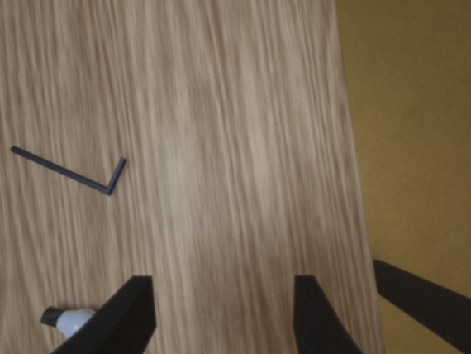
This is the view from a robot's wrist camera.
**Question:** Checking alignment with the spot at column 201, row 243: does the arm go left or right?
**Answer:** left

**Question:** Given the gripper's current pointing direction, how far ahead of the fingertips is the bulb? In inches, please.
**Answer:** 3.0 inches

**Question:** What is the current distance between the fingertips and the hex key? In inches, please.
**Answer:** 6.5 inches

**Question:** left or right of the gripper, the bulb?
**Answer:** left

